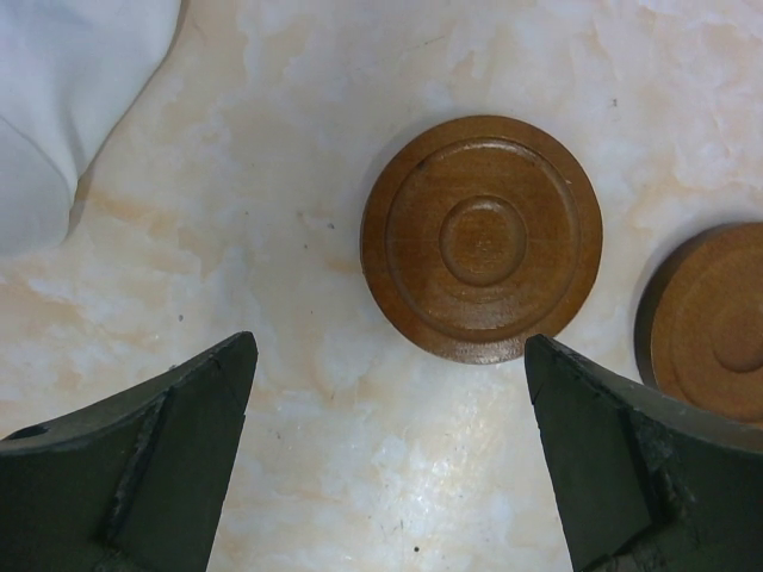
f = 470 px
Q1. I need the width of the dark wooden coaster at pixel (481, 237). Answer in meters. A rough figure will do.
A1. Close to 0.11 m.

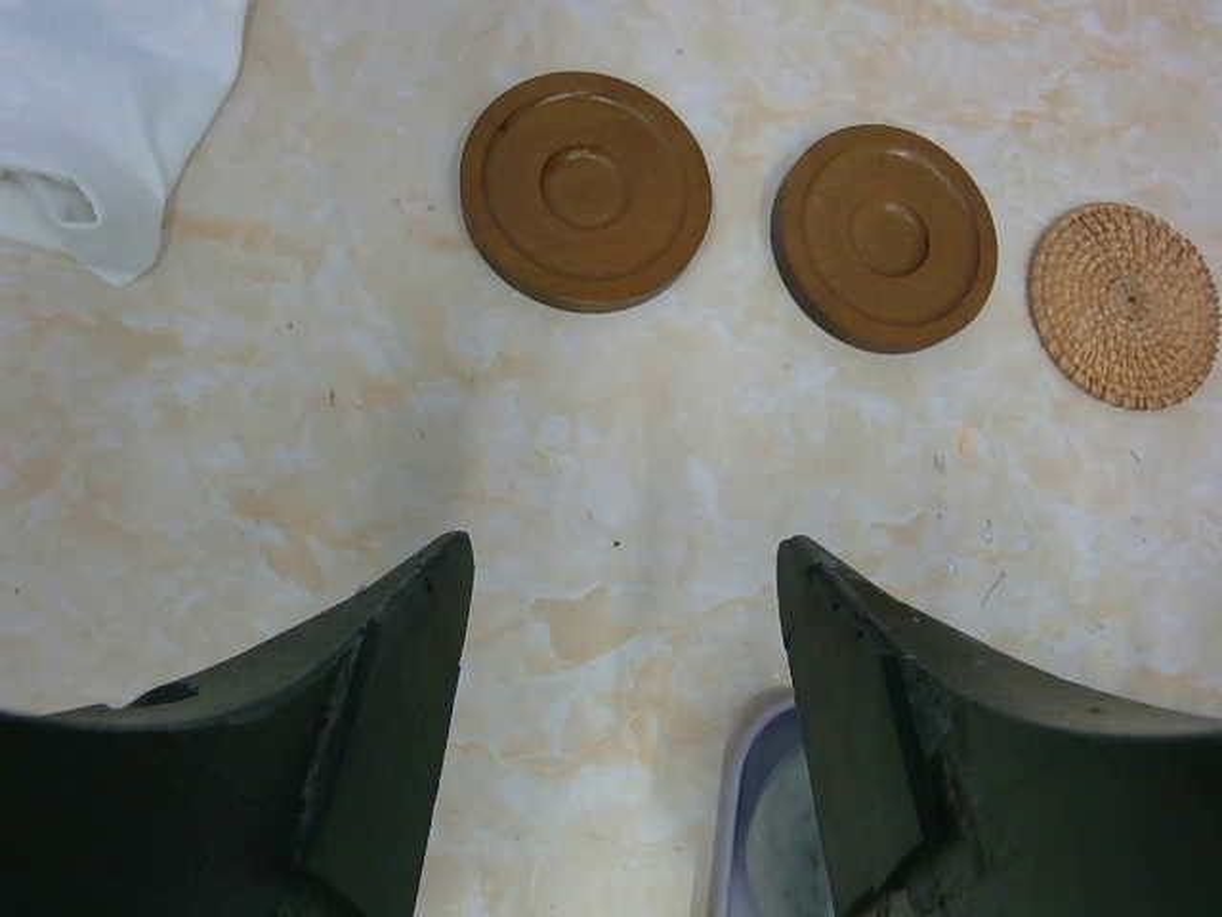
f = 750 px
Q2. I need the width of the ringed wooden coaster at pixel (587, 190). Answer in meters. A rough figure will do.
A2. Close to 0.11 m.

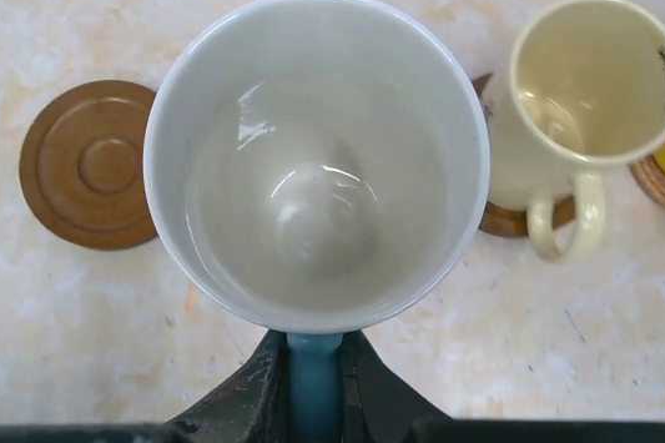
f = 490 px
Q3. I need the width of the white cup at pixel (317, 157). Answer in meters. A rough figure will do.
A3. Close to 0.08 m.

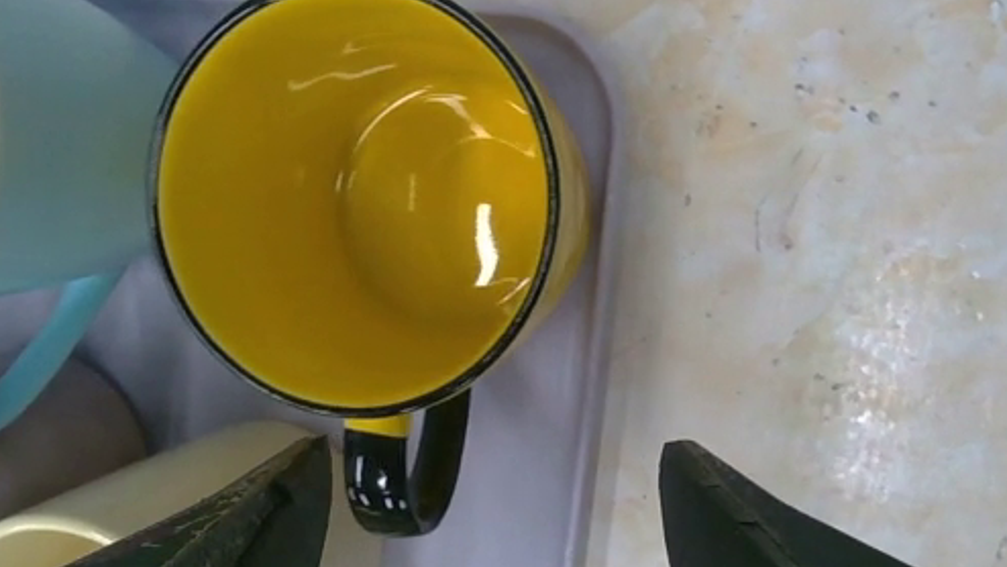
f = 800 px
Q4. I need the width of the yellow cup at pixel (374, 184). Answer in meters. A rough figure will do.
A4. Close to 0.09 m.

